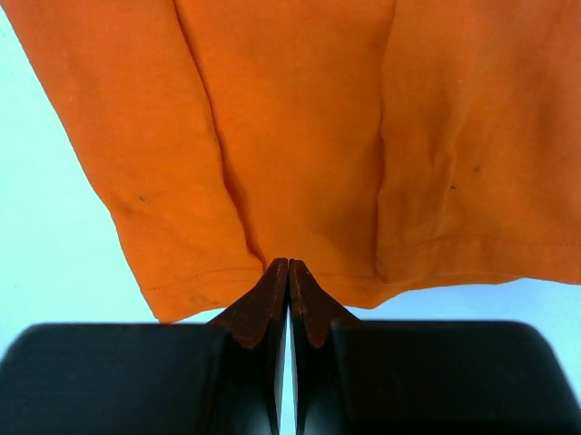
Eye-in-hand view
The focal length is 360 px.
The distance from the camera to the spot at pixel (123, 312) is 224 millimeters.
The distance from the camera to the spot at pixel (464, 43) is 136 millimeters.
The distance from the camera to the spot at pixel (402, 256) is 180 millimeters.
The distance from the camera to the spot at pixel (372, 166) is 165 millimeters.
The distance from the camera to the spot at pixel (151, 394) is 29 millimeters.
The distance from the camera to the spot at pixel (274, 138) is 160 millimeters.
